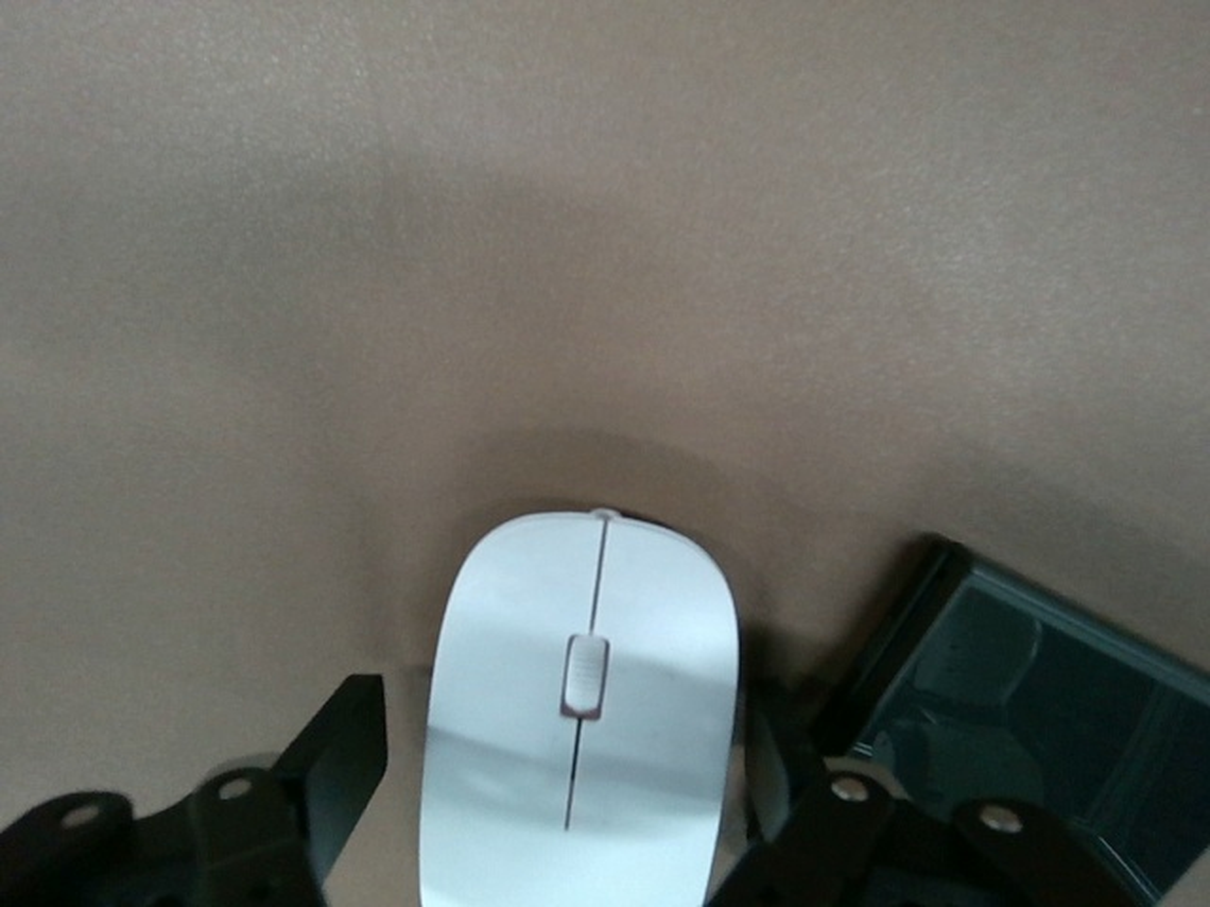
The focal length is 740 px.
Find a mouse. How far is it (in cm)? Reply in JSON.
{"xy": [587, 666], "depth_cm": 12.7}
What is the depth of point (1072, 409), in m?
0.133
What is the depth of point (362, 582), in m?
0.150
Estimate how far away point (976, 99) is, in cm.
12.2
